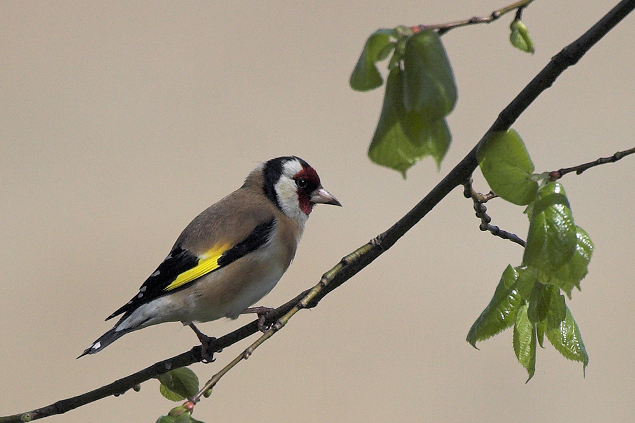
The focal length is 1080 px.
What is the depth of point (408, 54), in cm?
38.6
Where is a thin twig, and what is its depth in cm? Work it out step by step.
Pixel: (484, 214)
Opposite edges: (463, 183), (522, 246)
Size in pixels = √((522 − 463)² + (246 − 183)²) = 86 px
Physical size ≈ 3.9 cm
Distance = focal length × physical size / size in pixels = 1080 × 3.9 / 86 = 49.0 cm
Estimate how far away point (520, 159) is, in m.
0.421
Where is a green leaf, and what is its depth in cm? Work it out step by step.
Pixel: (405, 132)
Opposite edges: (388, 75), (416, 161)
Size in pixels = √((416 − 388)² + (161 − 75)²) = 90 px
Physical size ≈ 3.3 cm
Distance = focal length × physical size / size in pixels = 1080 × 3.3 / 90 = 39.6 cm
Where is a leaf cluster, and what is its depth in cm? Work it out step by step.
Pixel: (539, 257)
Opposite edges: (513, 129), (532, 375)
Size in pixels = √((532 − 513)² + (375 − 129)²) = 247 px
Physical size ≈ 9.6 cm
Distance = focal length × physical size / size in pixels = 1080 × 9.6 / 247 = 42.0 cm
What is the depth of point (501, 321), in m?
0.452
